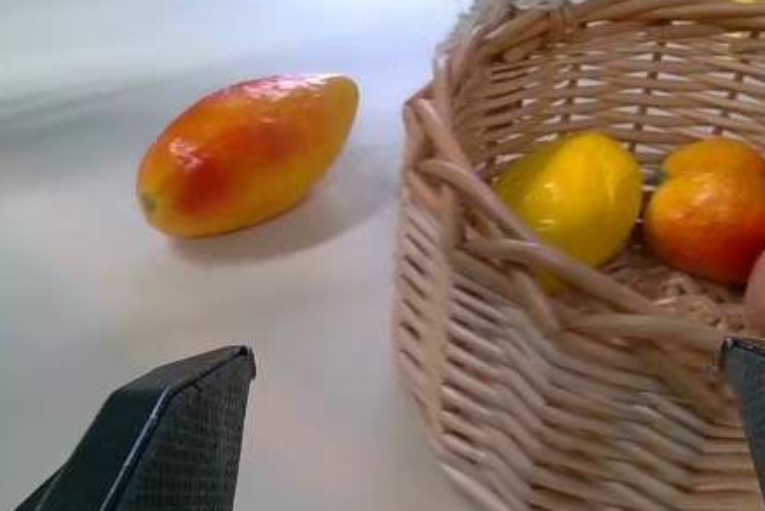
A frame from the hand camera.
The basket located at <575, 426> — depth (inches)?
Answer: ~6.2 inches
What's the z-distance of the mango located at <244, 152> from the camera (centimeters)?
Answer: ~27.8 centimeters
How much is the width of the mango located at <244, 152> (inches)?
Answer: ~2.2 inches
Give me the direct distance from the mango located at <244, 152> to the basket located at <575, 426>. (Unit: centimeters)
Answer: ~18.7 centimeters
